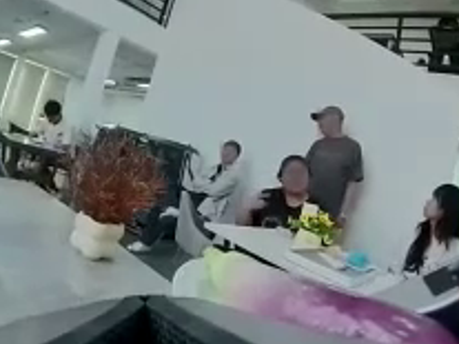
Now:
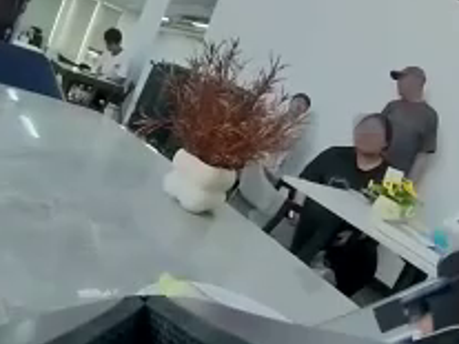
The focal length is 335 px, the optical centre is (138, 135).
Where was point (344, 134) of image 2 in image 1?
[274, 175]
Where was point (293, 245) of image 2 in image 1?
hidden
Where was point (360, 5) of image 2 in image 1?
[281, 56]
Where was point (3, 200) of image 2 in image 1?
out of view
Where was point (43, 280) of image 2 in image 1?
out of view
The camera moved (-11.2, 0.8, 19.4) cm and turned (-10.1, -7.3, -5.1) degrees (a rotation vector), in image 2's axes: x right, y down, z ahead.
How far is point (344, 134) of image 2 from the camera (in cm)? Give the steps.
In image 1: (274, 175)
Lens distortion: too large to triangulate
Depth by eye ≈ 269.0 cm
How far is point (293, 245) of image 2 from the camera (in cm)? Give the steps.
In image 1: hidden, so can't triangulate
Depth by eye ≈ 135.7 cm
